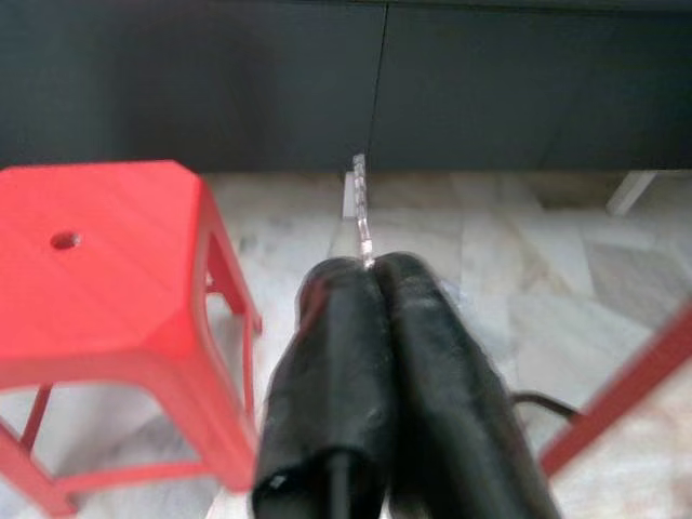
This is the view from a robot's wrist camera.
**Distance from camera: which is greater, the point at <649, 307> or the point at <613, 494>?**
The point at <649, 307> is the farther one.

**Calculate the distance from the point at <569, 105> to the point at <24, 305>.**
Best guess: 87.5 centimetres.

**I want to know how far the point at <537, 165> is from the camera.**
Its depth is about 89.5 centimetres.

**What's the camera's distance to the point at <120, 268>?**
Somewhere near 41.9 centimetres.

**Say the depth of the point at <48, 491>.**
The depth is 56.5 centimetres.

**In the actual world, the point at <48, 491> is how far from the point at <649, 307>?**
Around 112.1 centimetres.

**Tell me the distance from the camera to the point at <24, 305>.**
38.7 centimetres from the camera.

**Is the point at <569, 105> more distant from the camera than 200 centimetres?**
No

